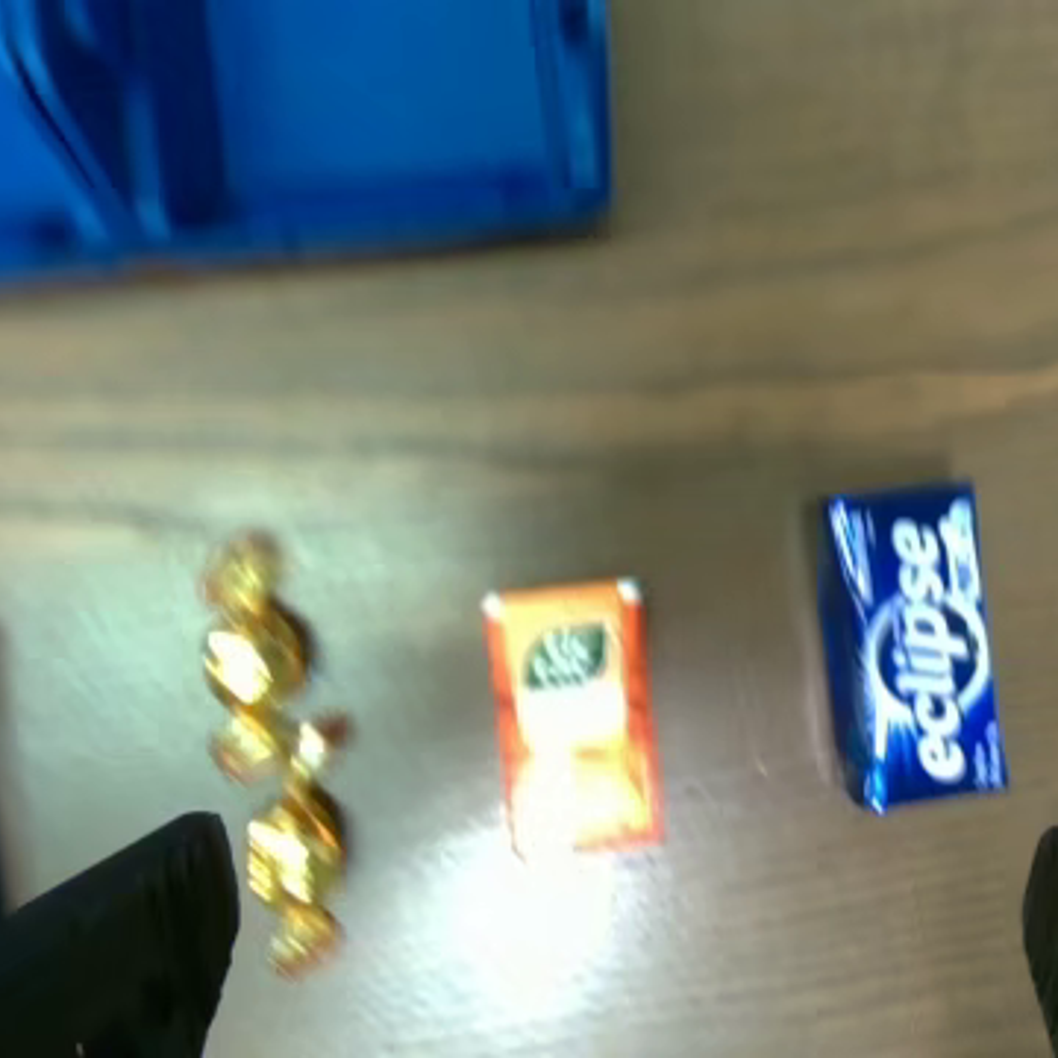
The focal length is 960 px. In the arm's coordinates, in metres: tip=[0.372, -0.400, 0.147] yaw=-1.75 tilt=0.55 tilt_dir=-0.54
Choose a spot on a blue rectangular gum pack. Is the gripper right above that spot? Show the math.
Blue rectangular gum pack: pixel (918, 648)
Going straight down, the gripper lands at: (525, 703)
Error right in the image ≈ 0.095 m
Error up in the image ≈ 0.015 m
Image right, in the arm's axes = (cos(yaw), sin(yaw)) = (cos(-1.75), sin(-1.75)) = (-0.178, -0.984)
Image up, in the arm's axes = (-sin(yaw), cos(yaw)) = (0.984, -0.178)
Move = error right * image right + error up * image up = 0.095 * (-0.178, -0.984) + 0.015 * (0.984, -0.178) = (-0.002, -0.096) m
New position = tip + move = (0.372, -0.400) + (-0.002, -0.096) = (0.370, -0.496) m
Length of the move = sqrt((-0.002)^2 + (-0.096)^2) = 0.096 m
Lined up (within 0.02 m)? 0.096 >= 0.02, so no
